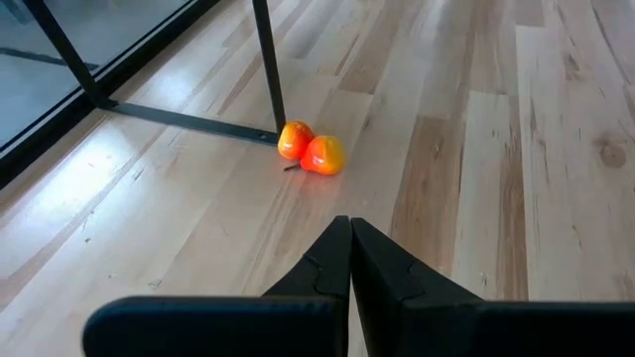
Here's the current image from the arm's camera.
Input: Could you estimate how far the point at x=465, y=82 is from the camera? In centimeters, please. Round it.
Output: It's about 32cm away.
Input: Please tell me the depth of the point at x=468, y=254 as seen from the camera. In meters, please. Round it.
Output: I'd say 0.21m.
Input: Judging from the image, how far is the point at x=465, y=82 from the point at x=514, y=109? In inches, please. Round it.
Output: Around 2in, point to point.
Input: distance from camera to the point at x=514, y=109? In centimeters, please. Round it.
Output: It's roughly 29cm from the lens.
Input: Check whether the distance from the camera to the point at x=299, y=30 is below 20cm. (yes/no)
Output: no
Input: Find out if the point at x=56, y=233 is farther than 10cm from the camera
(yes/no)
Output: yes
